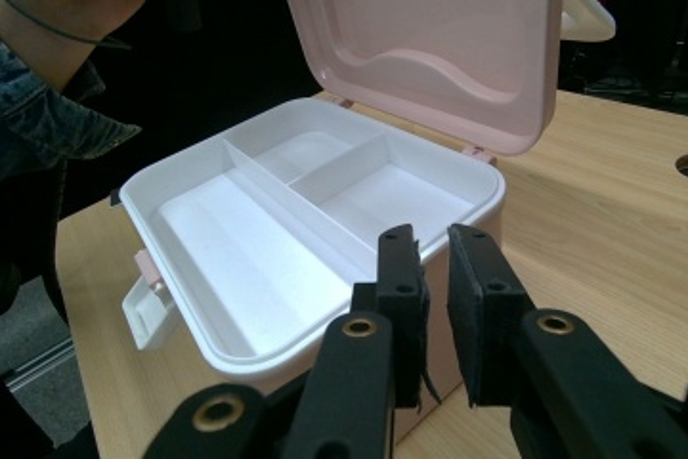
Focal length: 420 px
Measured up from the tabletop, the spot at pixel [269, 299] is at 105 mm.
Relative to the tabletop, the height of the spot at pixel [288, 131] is 114 mm.
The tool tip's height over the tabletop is 174 mm.
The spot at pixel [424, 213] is 105 mm above the tabletop.
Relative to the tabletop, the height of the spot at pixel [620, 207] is 0 mm.
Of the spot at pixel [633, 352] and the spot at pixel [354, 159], the spot at pixel [633, 352] is lower.
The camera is 255 mm above the tabletop.
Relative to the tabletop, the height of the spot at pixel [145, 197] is 119 mm.
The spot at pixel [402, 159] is 113 mm above the tabletop.
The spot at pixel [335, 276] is 105 mm above the tabletop.
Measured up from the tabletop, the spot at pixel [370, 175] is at 105 mm.
